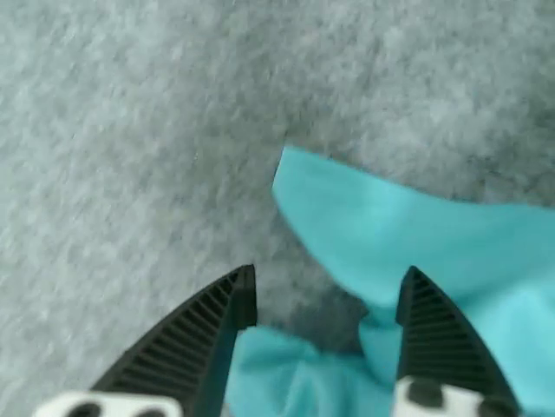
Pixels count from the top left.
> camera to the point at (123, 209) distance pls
approximately 7.6 inches
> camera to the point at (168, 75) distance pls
approximately 7.5 inches
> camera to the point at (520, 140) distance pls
approximately 6.9 inches
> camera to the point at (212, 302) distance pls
approximately 4.4 inches
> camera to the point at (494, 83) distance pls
approximately 6.9 inches
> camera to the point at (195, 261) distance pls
approximately 7.4 inches
